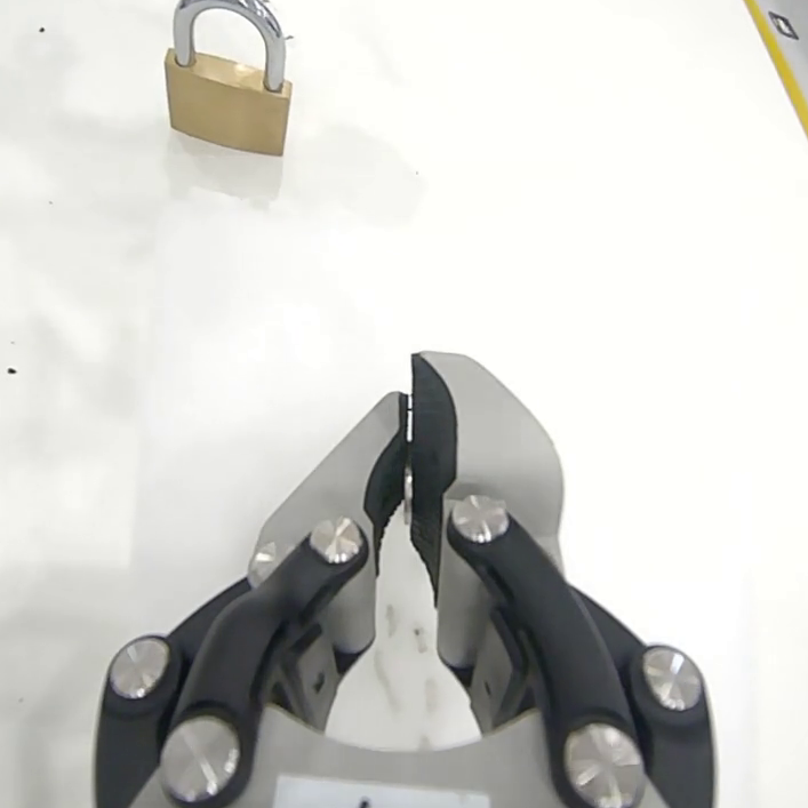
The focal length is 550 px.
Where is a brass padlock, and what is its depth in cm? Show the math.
Pixel: (220, 101)
Edge pixels: (166, 57), (284, 74)
Span in pixels = √((284 − 166)² + (74 − 57)²) = 119 px
Real span ≈ 4.2 cm
Distance from the camera = focal length × real span / span in pixels = 550 × 4.2 / 119 = 19.4 cm
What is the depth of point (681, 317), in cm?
25.8
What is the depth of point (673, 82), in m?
0.318
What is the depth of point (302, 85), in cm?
24.0
